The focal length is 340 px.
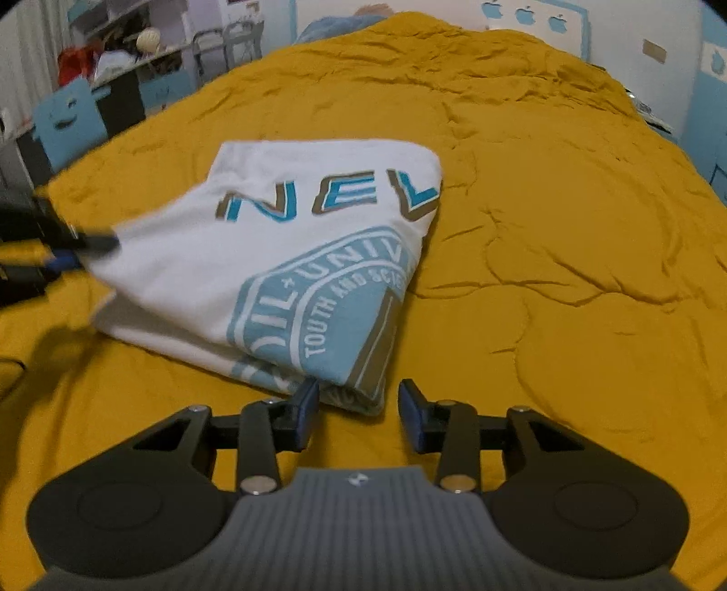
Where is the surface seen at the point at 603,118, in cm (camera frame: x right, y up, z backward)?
(57.1, 44.3, -55.9)

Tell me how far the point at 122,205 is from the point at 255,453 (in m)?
0.429

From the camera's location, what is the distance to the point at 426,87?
693 mm

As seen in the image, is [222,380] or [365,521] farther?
[222,380]

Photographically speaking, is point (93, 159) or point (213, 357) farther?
point (93, 159)

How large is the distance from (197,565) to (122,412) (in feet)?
0.560

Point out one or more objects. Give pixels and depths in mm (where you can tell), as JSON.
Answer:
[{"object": "folded white T-shirt", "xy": [273, 255]}, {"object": "mustard-yellow bedspread", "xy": [545, 227], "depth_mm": 260}]

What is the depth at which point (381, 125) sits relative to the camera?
1.492ft

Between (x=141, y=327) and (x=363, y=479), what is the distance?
0.201 m

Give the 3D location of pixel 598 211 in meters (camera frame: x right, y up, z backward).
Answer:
(0.244, 0.097, -0.278)

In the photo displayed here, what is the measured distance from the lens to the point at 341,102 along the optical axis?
1.872 ft

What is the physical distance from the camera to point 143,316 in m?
0.197

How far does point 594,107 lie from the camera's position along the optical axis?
27.08 inches

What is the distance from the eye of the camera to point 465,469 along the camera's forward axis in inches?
2.48

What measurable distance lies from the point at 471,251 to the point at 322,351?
0.505ft

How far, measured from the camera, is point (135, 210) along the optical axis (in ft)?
1.081

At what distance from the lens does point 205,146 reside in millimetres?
457
